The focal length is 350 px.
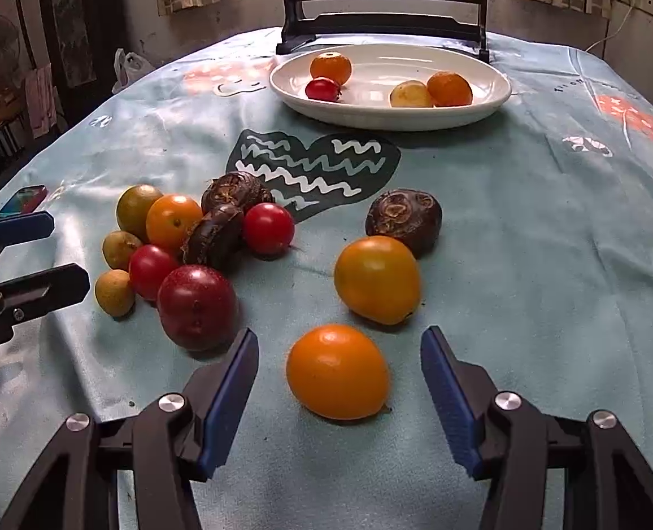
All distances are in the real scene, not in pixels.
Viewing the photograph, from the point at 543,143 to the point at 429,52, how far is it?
0.228 meters

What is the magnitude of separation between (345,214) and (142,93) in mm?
454

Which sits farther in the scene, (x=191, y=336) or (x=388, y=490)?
(x=191, y=336)

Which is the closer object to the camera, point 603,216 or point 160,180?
point 603,216

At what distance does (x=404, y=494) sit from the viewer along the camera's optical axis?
104 mm

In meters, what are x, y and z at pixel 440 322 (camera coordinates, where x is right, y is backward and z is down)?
(0.053, -0.155, 0.027)

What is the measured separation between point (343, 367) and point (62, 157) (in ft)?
1.552

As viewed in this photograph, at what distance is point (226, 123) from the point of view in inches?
12.99

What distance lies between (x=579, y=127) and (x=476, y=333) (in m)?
0.255

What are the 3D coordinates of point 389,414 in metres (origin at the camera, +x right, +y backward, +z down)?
(0.024, -0.128, 0.060)

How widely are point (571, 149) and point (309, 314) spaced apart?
9.90 inches

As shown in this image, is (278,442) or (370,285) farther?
(370,285)

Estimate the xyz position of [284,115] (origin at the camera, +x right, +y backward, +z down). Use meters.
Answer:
(-0.042, -0.321, -0.148)

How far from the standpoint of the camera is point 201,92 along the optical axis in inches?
16.26

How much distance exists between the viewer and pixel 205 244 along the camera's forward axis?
0.531 ft

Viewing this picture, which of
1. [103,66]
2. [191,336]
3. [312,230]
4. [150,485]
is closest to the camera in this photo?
[150,485]

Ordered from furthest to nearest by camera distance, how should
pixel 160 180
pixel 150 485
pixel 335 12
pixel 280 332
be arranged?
pixel 335 12, pixel 160 180, pixel 280 332, pixel 150 485

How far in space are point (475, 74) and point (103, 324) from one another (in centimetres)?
43.9

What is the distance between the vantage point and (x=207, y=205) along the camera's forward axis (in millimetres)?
208

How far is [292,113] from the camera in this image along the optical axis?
0.321m

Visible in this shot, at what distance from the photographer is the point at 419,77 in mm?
371

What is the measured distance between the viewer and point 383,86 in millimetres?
356

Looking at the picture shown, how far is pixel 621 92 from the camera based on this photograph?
0.329 metres
